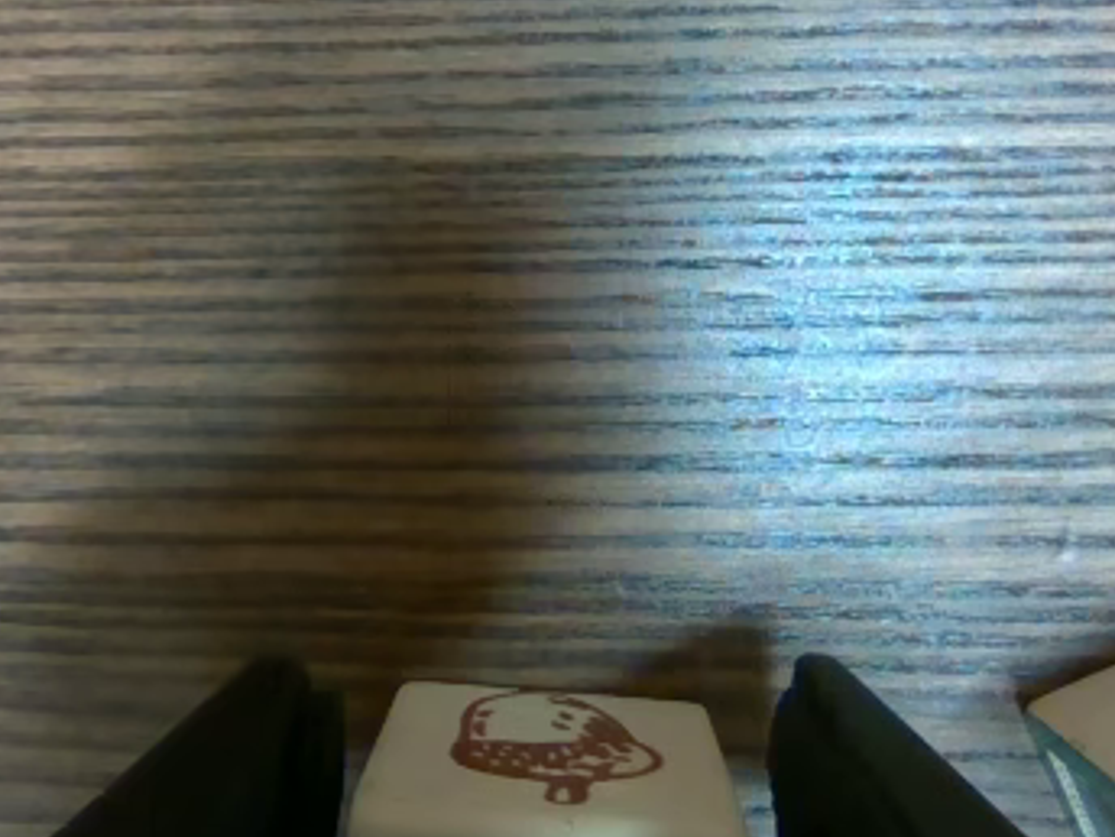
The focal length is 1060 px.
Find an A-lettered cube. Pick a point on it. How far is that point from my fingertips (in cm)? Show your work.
Where the fingertips would meet: pixel (511, 716), depth ~ 9.5 cm
A-lettered cube: pixel (542, 799), depth ~ 8.0 cm
Ahead = object depth - fingertip depth = 8.0 - 9.5 = -1.5 cm
Right of the fingertips ~ 0.3 cm
Down from the fingertips ~ 0.1 cm
Straight-line distance = sqrt(ahead**2 + right**2 + down**2) = sqrt((-1.5)**2 + 0.3**2 + 0.1**2) = 1.5 cm
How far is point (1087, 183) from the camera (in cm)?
10.4
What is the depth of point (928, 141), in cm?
10.4
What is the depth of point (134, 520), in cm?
11.0
